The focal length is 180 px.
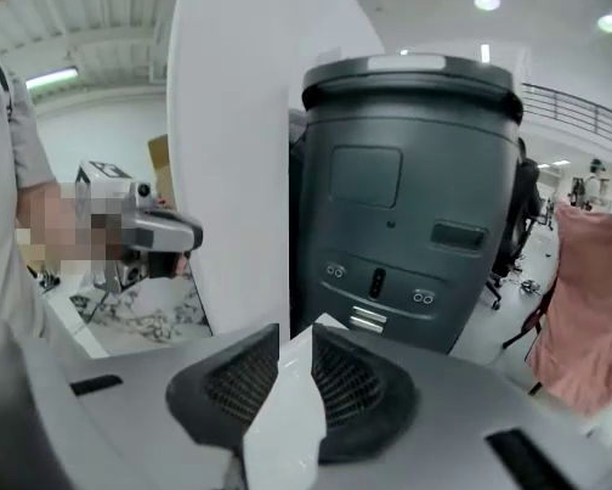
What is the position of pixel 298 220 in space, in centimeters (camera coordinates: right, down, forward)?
(-2.3, -7.1, 53.0)

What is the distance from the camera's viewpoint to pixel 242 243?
1.302 feet

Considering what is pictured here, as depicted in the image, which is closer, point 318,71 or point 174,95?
point 174,95

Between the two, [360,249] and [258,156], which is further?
[360,249]

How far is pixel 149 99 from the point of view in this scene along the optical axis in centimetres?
205.4

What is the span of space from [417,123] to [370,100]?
0.337 ft

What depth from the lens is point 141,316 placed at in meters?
0.49

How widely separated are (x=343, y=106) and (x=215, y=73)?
0.26 m

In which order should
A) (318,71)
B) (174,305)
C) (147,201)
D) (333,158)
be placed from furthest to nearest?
(174,305)
(333,158)
(318,71)
(147,201)

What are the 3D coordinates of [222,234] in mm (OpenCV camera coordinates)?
(-171, -21, 355)

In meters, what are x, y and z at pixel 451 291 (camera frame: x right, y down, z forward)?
(0.327, 0.108, 0.352)

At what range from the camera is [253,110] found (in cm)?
30.0

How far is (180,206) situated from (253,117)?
222 mm

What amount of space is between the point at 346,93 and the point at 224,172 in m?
0.30

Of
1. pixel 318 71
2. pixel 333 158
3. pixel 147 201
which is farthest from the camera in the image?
pixel 333 158

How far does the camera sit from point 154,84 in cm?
172.9

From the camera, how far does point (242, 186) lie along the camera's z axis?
0.35m

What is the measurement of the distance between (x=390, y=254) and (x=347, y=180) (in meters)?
0.19

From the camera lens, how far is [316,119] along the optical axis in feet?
1.25

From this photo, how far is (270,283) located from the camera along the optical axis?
507 millimetres

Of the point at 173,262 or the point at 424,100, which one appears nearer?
the point at 173,262

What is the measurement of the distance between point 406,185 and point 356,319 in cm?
37.8

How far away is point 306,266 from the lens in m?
0.55
